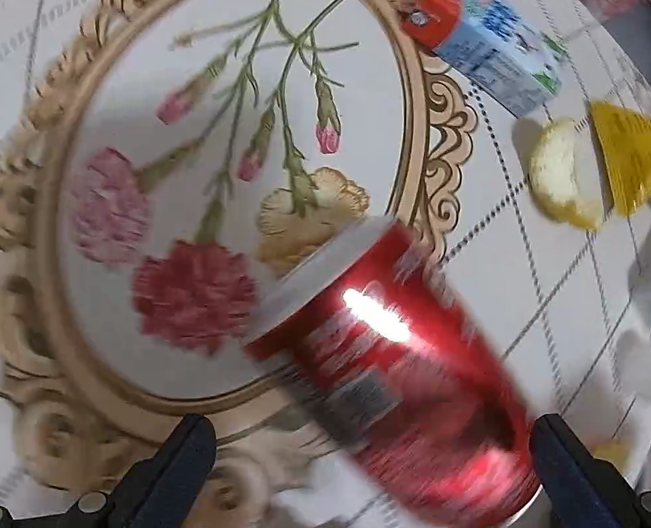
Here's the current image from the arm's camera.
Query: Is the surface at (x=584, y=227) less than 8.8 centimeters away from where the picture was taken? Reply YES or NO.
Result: NO
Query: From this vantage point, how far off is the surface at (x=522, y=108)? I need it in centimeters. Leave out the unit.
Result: 20.2
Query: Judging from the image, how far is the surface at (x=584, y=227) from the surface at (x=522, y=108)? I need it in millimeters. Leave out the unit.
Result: 77
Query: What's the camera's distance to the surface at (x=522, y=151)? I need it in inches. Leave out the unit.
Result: 7.7
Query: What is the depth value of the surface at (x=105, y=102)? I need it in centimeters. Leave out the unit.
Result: 14.2
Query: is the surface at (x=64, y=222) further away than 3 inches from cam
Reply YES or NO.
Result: YES
